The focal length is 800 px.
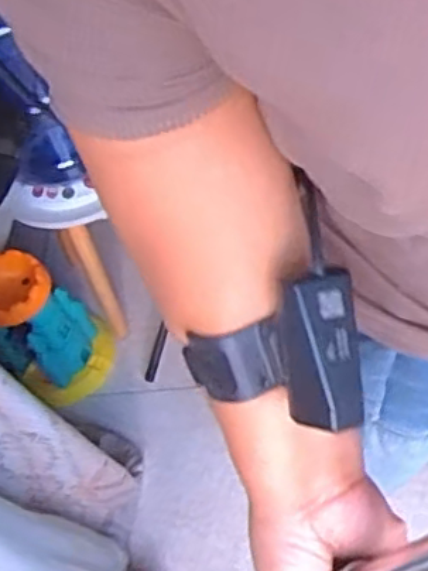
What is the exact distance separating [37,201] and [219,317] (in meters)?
0.821

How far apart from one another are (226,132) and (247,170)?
2.0 cm

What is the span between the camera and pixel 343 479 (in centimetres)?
40.6

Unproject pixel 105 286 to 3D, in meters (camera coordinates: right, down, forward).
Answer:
(-0.179, 0.001, 1.353)

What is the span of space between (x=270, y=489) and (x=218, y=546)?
0.807m

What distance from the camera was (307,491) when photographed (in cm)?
40.1

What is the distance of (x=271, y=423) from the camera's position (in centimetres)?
38.7

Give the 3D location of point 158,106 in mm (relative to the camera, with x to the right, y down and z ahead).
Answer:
(-21, -70, 317)

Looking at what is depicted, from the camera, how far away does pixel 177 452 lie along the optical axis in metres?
1.245

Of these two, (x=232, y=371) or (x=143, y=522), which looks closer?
(x=232, y=371)

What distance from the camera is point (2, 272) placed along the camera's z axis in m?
1.227

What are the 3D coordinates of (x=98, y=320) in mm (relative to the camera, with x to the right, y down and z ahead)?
(-189, 57, 1347)

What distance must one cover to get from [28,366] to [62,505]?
0.345 m

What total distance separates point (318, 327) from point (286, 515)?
112 millimetres

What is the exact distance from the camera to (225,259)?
0.361 meters

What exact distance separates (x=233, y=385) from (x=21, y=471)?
64.8cm

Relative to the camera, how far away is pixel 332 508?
40.3 cm

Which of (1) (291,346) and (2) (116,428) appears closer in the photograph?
(1) (291,346)

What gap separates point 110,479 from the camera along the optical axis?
1.070 meters

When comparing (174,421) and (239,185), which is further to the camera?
(174,421)

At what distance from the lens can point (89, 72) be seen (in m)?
0.299

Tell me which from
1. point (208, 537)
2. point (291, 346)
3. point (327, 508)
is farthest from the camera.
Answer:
point (208, 537)

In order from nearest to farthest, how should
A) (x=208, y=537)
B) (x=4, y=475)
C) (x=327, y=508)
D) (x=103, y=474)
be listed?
(x=327, y=508), (x=4, y=475), (x=103, y=474), (x=208, y=537)
